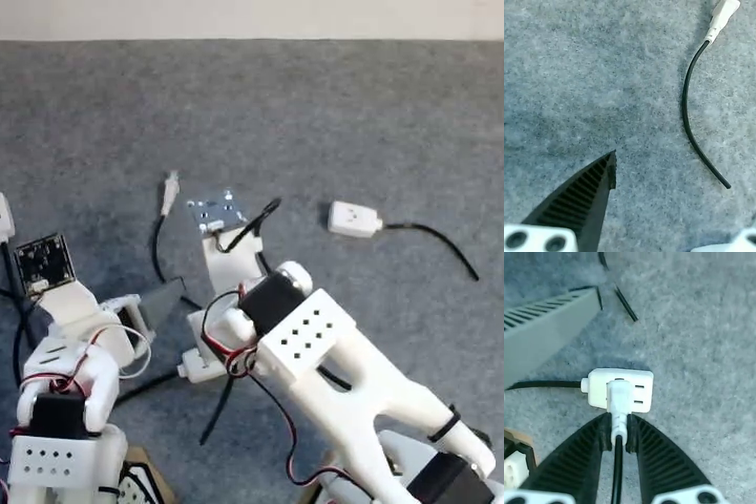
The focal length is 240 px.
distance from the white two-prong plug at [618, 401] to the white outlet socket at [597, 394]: 2.2 inches.
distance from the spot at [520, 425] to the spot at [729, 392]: 7.3 inches.
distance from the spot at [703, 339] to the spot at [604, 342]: 3.2 inches.
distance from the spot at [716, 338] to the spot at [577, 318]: 4.7 inches.
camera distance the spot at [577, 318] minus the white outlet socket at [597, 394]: -3.0 inches.
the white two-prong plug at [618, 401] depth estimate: 5.3 inches.
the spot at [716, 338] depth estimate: 7.3 inches.
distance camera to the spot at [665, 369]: 7.6 inches.
